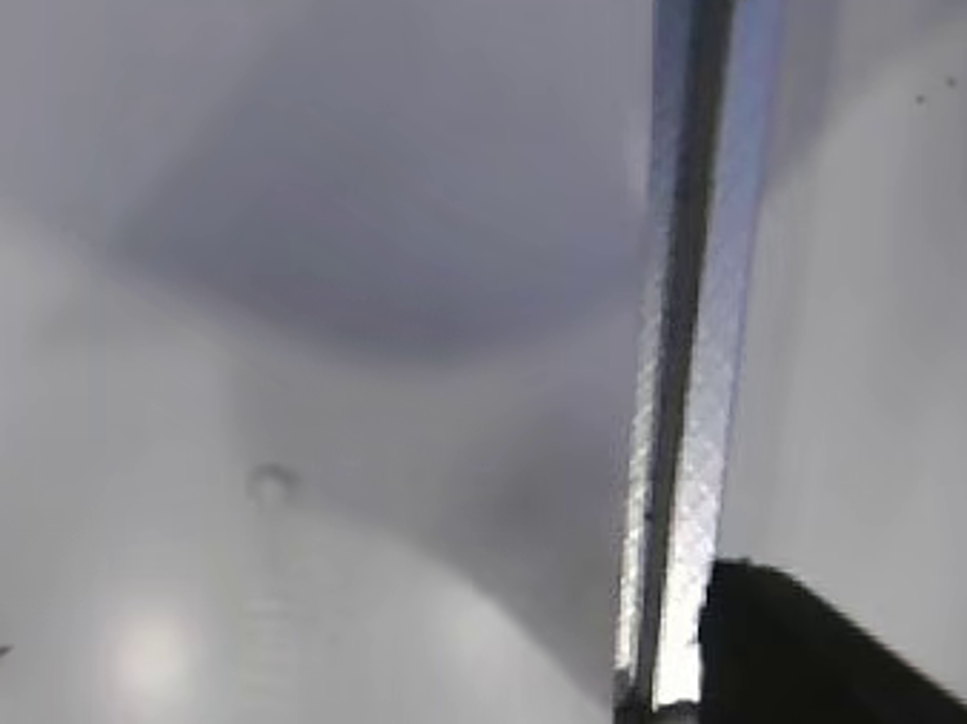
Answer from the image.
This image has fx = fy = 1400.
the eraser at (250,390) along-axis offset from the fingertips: 0.3in.
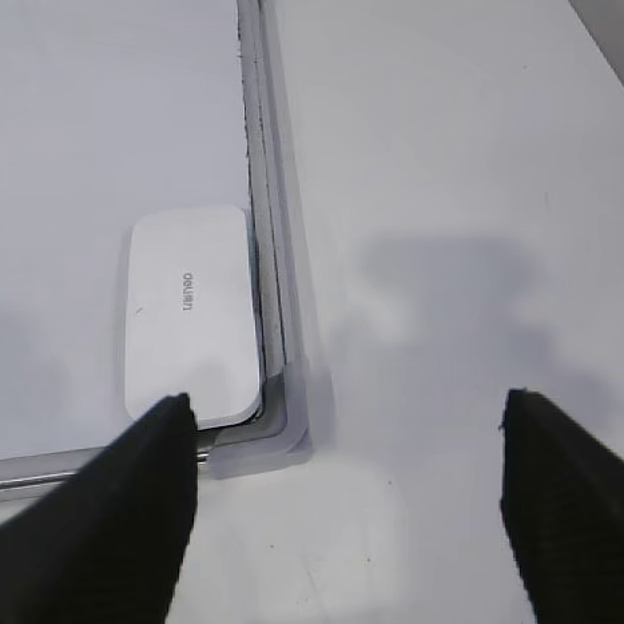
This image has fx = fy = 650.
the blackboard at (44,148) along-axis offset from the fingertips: 13.5in.
